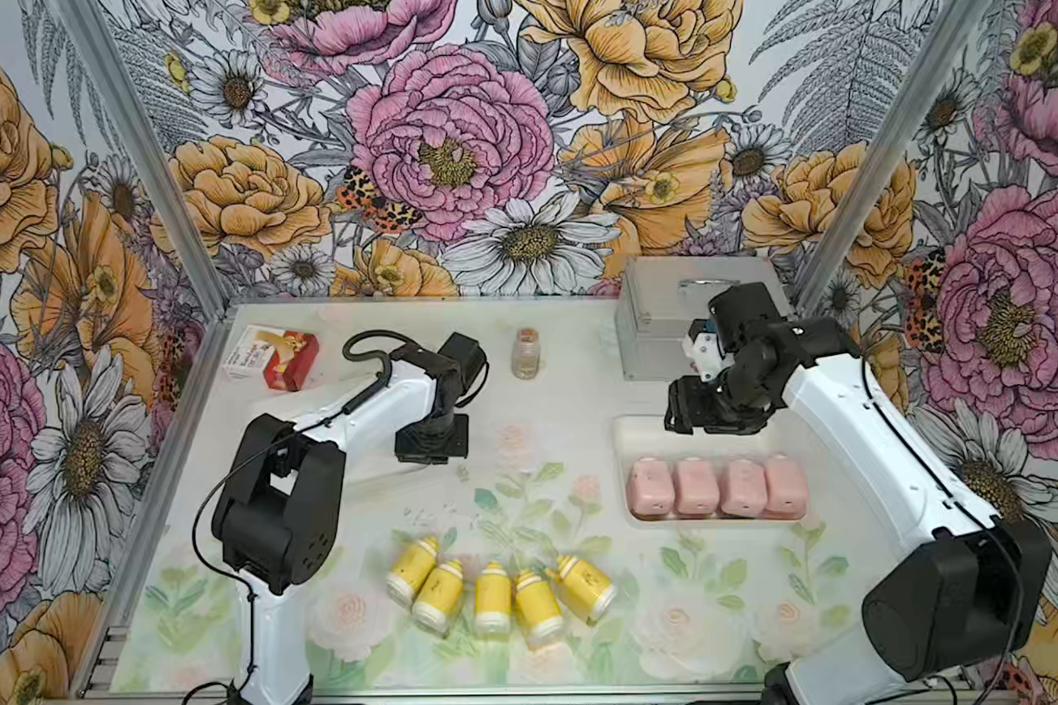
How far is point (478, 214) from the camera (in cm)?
111.9
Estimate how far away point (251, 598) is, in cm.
56.3
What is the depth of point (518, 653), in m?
0.823
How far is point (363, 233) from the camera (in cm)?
115.2
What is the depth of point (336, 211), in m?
1.111
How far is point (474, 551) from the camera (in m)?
0.909
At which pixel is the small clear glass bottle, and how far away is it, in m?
(526, 344), 1.056 m
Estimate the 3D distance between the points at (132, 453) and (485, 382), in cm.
59.8
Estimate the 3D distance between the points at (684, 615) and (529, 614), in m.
0.231
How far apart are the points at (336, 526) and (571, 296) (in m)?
0.833
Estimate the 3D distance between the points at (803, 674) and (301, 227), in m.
1.016
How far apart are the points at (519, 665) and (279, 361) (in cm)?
63.2
